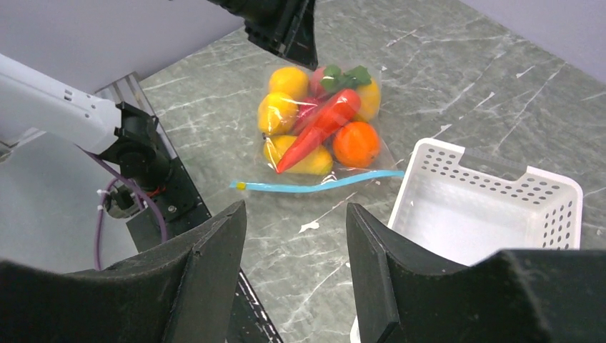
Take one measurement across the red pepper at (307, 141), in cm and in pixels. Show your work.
Real size ≈ 17.5 cm
Edge pixels: (277, 172), (356, 93)
Size in the image = √((356 − 277)² + (172 − 93)²) = 112 px
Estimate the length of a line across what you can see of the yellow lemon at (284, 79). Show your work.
Real size ≈ 6.8 cm
Edge pixels: (271, 76), (307, 87)
Size in the image = √((307 − 271)² + (87 − 76)²) = 38 px
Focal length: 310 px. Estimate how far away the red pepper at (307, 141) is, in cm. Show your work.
Distance = focal length × real size / size in the image = 310 × 17.5 / 112 = 48.4 cm
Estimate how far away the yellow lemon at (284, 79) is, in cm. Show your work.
Distance = focal length × real size / size in the image = 310 × 6.8 / 38 = 55.5 cm
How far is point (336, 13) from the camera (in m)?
0.73
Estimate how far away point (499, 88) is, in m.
0.57
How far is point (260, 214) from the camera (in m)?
0.51
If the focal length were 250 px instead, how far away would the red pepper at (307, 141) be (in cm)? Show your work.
Distance = focal length × real size / size in the image = 250 × 17.5 / 112 = 39.1 cm
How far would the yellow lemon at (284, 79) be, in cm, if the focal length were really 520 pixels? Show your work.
Distance = focal length × real size / size in the image = 520 × 6.8 / 38 = 93.1 cm
